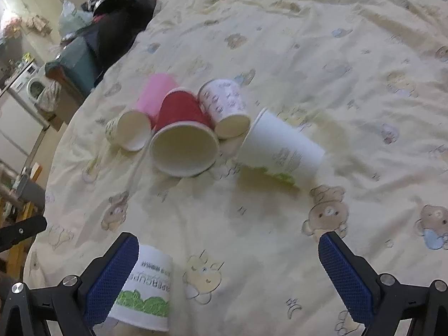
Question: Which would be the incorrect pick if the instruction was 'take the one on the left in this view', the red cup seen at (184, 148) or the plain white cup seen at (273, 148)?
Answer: The plain white cup.

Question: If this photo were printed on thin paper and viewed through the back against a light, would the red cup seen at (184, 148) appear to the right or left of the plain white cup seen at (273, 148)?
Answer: Right.

